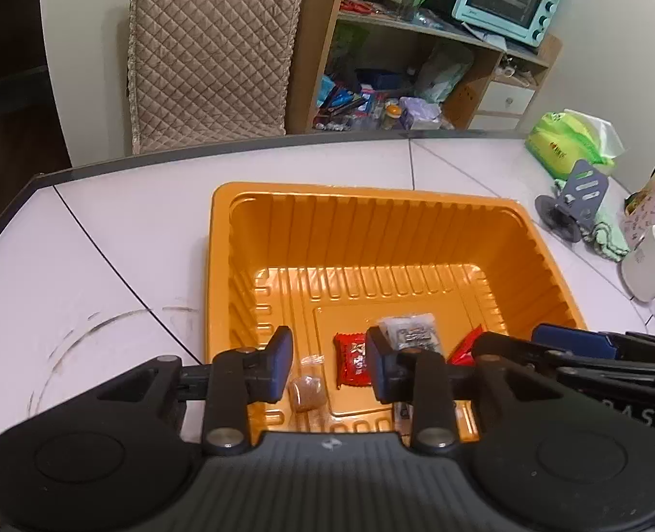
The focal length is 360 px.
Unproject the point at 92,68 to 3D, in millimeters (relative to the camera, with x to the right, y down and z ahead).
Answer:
(-743, -605, 819)

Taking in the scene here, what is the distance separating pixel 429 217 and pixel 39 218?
1.195 ft

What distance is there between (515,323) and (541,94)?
1.227 m

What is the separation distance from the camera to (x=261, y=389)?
0.095m

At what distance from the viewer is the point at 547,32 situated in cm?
92.7

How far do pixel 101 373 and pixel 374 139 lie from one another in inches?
15.66

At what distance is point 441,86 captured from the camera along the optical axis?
3.505 feet

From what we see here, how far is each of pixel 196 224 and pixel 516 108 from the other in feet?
4.181

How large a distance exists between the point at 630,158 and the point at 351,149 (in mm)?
1075

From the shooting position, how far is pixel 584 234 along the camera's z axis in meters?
0.416

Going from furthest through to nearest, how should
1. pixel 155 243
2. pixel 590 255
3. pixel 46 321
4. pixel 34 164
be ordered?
pixel 34 164 → pixel 590 255 → pixel 155 243 → pixel 46 321

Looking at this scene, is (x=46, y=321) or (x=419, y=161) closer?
(x=46, y=321)

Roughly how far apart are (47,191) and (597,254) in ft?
2.264

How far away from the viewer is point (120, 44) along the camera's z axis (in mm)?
804

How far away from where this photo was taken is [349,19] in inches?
26.29

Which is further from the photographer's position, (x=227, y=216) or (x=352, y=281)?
(x=352, y=281)

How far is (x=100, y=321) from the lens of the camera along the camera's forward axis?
0.228m

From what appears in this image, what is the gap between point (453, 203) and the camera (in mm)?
283

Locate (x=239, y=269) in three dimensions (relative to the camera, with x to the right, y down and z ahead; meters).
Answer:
(-0.059, 0.003, 0.237)

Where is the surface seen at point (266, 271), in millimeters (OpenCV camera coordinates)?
(-49, 5, 284)

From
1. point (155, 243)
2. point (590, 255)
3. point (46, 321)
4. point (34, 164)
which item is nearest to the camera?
point (46, 321)

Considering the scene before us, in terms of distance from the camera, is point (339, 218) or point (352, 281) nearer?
point (339, 218)

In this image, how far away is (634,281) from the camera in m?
0.366
